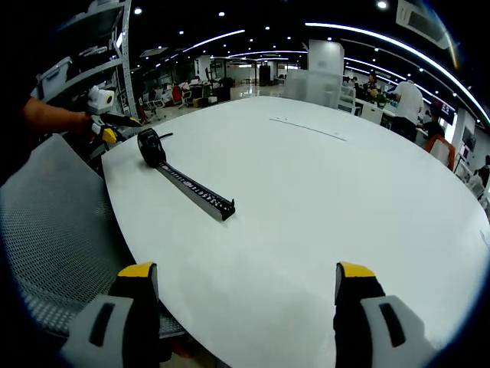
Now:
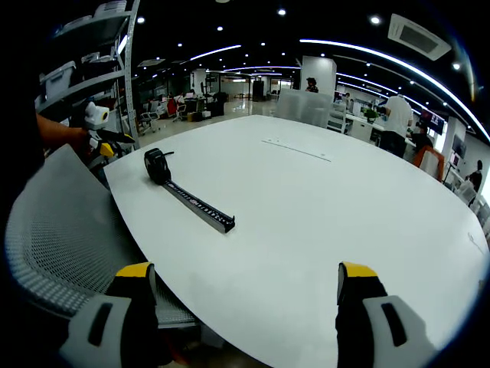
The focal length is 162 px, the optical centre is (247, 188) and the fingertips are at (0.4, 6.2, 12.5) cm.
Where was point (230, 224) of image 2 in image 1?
[229, 210]
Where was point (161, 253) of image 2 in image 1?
[148, 246]
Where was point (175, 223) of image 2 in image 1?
[166, 210]
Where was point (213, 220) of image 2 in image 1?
[209, 205]
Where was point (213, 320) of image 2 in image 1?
[202, 324]
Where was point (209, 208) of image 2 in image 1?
[204, 191]
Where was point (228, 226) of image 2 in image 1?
[226, 213]
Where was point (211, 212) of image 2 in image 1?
[207, 196]
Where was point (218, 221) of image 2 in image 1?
[214, 207]
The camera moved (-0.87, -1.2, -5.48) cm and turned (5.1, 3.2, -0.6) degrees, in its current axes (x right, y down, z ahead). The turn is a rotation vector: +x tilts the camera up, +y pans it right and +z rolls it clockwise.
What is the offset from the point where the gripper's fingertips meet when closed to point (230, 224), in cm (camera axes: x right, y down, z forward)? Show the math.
Match in image 1: (229, 210)
Lens distortion: small
Without the rotation = (229, 210) rotated by (-5.1, -3.2, 0.6) degrees = (219, 225)
Disparity in x = 219 - 230 = -11 px
Pixels from centre = 219 - 247 = -28 px
Depth = (focal length * move right - pixels from centre * move ahead) / disparity = (162 * (-0.87) - (-28) * (-5.48)) / (-11) = (-140.94 - 153.44) / (-11) = -294.38 / (-11) = 26.8 cm
Right of the camera = (x - centre x) * depth / focal length = (230 - 247) * 26.8 / 162 = -2.8 cm
Down from the camera = (y - centre y) * depth / focal length = (224 - 188) * 26.8 / 162 = 6.0 cm
From the fingertips = (right, down, depth) - fingertips = (-2.8, 6.0, 26.8) - (0.4, 6.2, 12.5) = (-3.2, -0.2, 14.3) cm
Between the fingers? no
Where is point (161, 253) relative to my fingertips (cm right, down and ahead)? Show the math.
Match in image 1: (148, 246)
Lens distortion: too large to triangulate
Depth ~ 22.1 cm
Right of the camera ~ -13.9 cm
Down from the camera ~ 10.5 cm
From the fingertips = (right, down, depth) - fingertips = (-13.9, 10.5, 22.1) - (0.4, 6.2, 12.5) = (-14.3, 4.3, 9.6) cm
Between the fingers? no
